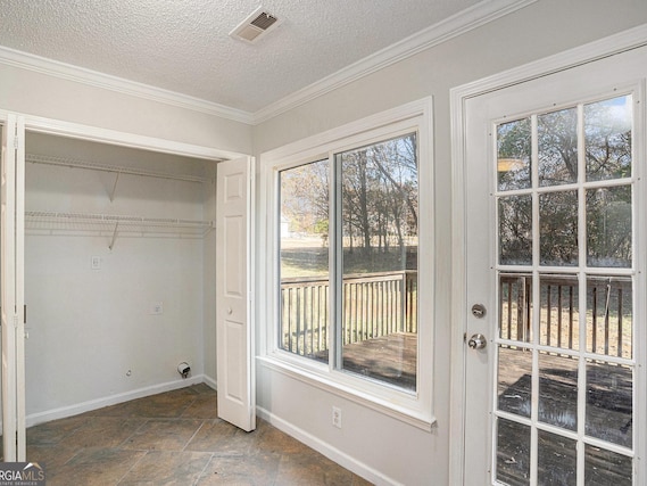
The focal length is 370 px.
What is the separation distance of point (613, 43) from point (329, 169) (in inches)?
66.8

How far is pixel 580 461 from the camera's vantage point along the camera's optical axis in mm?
1438

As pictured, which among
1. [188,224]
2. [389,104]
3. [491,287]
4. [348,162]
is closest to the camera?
[491,287]

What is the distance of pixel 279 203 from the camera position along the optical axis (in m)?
3.17

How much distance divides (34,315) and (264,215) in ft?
6.72

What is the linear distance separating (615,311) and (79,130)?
10.2 feet

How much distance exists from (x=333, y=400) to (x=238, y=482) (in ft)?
2.47

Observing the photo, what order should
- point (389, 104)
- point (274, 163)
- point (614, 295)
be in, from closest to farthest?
point (614, 295), point (389, 104), point (274, 163)

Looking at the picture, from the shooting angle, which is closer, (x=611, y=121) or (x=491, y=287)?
(x=611, y=121)

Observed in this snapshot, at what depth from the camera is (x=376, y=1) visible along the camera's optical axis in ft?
5.67

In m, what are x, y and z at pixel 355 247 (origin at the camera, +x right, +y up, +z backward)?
(0.23, -0.03, -2.56)

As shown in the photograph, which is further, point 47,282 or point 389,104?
point 47,282

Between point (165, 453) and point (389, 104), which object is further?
point (165, 453)

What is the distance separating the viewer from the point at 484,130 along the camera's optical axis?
1.74 meters

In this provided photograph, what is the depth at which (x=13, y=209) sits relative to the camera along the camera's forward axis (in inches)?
83.2

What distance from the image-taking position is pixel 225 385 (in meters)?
3.10

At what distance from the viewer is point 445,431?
6.14 ft

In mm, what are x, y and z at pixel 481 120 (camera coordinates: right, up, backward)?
(771, 598, -1750)

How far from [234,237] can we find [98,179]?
4.96 feet

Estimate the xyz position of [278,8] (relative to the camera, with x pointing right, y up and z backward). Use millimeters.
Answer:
(-218, 1137, -1783)

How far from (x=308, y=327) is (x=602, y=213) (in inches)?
83.7

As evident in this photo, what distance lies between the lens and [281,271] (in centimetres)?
317

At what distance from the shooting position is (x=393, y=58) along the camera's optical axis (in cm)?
213
